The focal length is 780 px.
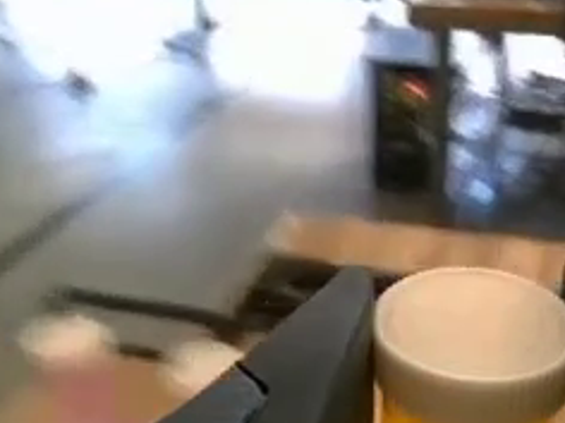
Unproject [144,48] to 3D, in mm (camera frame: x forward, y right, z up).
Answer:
(4345, -737, 896)

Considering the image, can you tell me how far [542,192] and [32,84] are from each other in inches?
100.74

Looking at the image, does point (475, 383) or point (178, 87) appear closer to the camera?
point (475, 383)

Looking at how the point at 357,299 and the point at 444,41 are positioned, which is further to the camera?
the point at 444,41

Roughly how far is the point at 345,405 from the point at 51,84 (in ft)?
13.209

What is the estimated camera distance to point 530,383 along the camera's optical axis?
8.5cm

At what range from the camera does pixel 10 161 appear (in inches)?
122.34

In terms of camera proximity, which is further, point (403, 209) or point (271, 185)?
point (271, 185)

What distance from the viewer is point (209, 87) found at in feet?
12.289

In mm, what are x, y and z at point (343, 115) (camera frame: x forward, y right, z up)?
(3329, 270, 414)

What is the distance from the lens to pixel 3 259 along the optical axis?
2430 mm

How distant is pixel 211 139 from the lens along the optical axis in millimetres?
3197

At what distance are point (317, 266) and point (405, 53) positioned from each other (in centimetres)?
194.4

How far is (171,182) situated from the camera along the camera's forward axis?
2.846m

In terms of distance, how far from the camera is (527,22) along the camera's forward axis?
168.2 centimetres

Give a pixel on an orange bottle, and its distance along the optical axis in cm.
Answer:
(472, 407), 8.6 cm

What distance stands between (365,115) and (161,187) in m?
0.973

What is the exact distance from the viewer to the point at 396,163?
258.1cm
